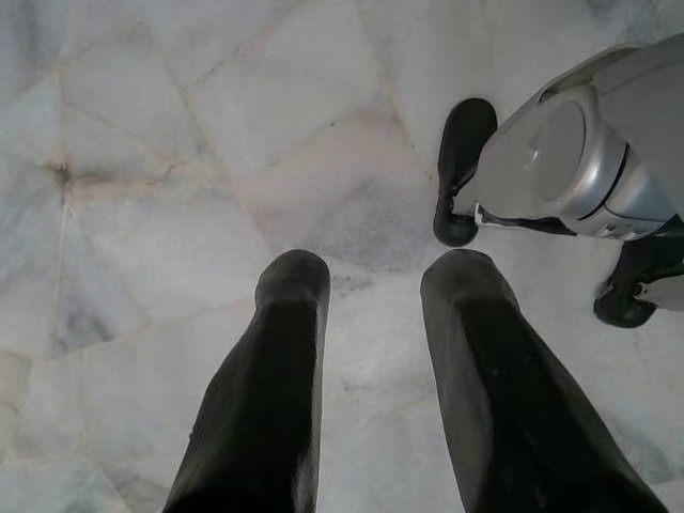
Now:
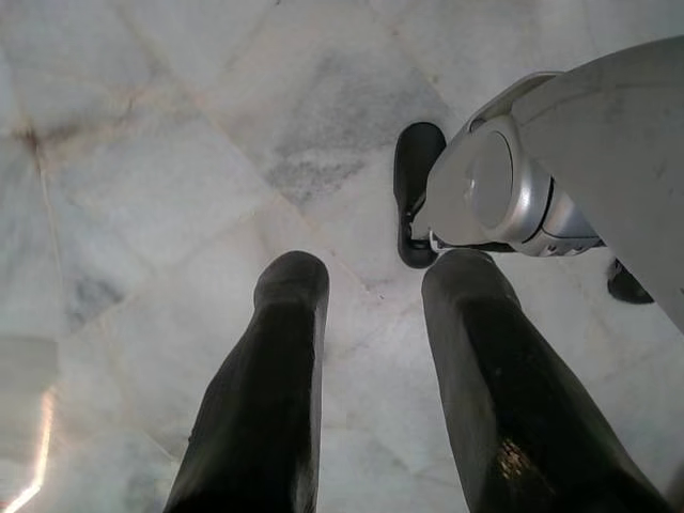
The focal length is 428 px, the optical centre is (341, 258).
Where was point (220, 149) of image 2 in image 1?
[243, 233]
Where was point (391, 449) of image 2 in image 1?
out of view
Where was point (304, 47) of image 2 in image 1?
[345, 167]
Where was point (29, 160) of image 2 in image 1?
[56, 192]
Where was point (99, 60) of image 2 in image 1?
[151, 123]
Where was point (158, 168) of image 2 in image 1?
[180, 234]
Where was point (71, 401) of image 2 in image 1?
[31, 417]
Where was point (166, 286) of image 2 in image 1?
[156, 340]
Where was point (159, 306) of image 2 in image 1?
[145, 355]
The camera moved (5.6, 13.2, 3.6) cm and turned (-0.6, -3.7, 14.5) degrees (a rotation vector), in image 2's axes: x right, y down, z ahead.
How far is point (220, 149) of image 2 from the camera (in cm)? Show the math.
Match in image 1: (243, 233)
Lens distortion: small
Corrected for the turn = (243, 233) rotated by (0.6, 3.7, -14.5) degrees = (268, 250)
Disparity in y = 250 - 149 = 101 px
Pixels from centre = 250 - 258 = -8 px
Depth = (focal length * move down - pixels from centre * move ahead) / disparity = (428 * 13.2 - (-8) * 3.6) / 101 = (5649.6 - (-28.8)) / 101 = 5678.4 / 101 = 56.2 cm
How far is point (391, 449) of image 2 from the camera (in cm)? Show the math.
Match in image 1: out of view, so can't triangulate
Depth: about 64.8 cm
